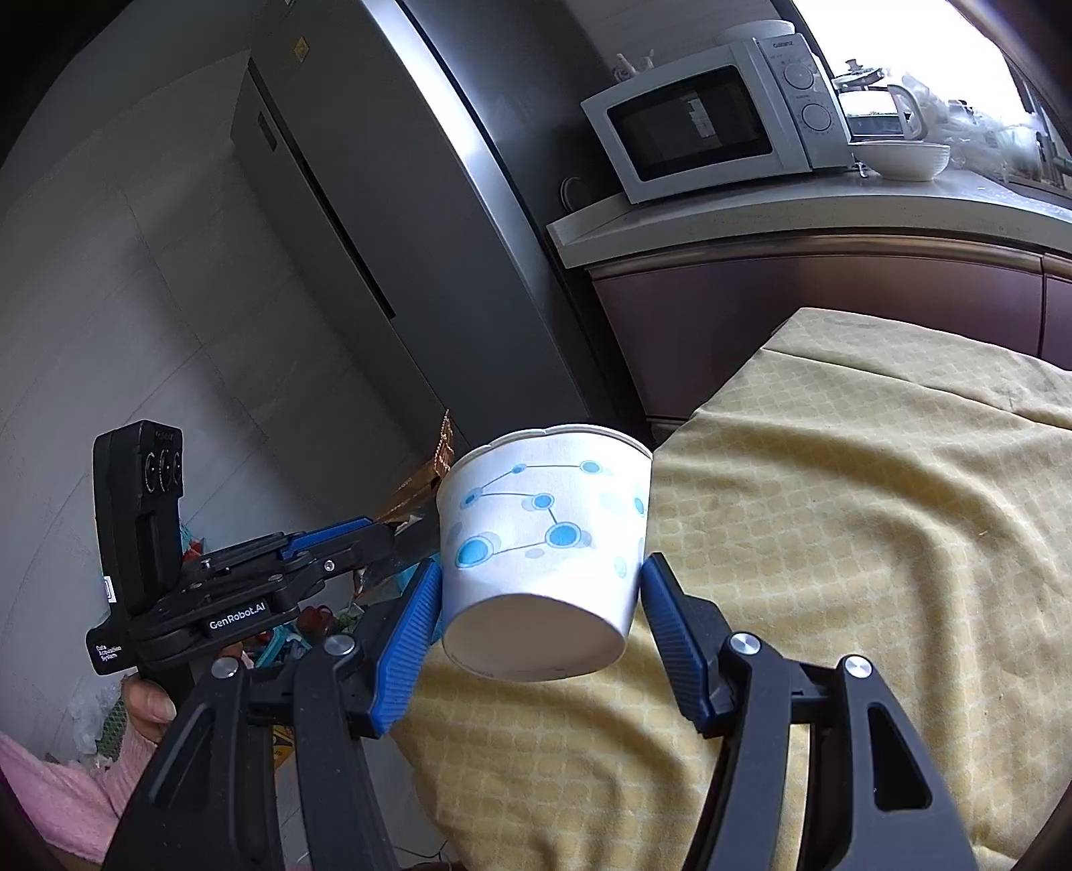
Is the paper cup wider than a width of 0.04 meters? Format: JSON
Answer: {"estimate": true}
Moving the paper cup horizontally to reach the yellow cloth at (872, 491): right or left? Format: JSON
Answer: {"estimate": "right"}
